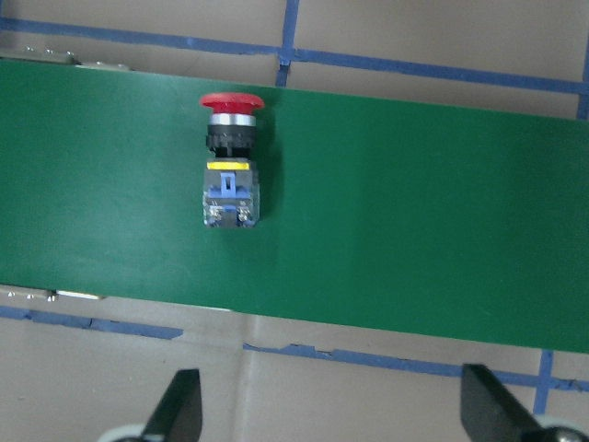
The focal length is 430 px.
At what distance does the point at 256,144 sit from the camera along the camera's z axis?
0.924ft

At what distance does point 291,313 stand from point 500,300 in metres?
0.137

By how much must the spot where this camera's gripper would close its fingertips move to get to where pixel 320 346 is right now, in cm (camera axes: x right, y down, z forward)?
(0.8, 4.7, 19.7)

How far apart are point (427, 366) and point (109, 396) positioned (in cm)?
26.9

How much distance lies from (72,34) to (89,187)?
0.501 ft

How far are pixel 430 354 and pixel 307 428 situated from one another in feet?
0.394

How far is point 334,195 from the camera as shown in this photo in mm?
282

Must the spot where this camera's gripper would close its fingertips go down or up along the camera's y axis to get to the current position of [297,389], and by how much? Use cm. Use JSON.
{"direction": "down", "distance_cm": 8.4}

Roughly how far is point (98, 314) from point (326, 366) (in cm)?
19.6

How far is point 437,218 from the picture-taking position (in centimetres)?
28.0

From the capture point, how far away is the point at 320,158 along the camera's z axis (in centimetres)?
28.1

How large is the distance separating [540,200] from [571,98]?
0.401ft

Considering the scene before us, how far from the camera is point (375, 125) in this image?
27.9 cm

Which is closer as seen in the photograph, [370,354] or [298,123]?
[298,123]

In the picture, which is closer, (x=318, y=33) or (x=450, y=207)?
(x=450, y=207)

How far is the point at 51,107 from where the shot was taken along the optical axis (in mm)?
284

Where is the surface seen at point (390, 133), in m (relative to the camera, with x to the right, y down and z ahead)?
(0.061, -0.057, 0.279)

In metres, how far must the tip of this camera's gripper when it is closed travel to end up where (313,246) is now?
0.130

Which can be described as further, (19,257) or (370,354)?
(370,354)

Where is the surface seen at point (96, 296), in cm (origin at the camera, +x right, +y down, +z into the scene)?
(-13.5, 5.1, 28.8)

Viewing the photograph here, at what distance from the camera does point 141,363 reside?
361 millimetres

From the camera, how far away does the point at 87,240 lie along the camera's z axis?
287 mm

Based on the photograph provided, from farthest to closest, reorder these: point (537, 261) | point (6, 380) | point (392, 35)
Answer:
point (6, 380) → point (392, 35) → point (537, 261)

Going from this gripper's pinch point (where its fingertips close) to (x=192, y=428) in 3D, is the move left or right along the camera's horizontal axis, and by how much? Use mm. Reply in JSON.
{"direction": "left", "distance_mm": 45}

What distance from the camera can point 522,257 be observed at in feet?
0.916

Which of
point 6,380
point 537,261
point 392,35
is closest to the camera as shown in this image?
point 537,261

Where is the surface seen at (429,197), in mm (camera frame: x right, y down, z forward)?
(87, -15, 280)
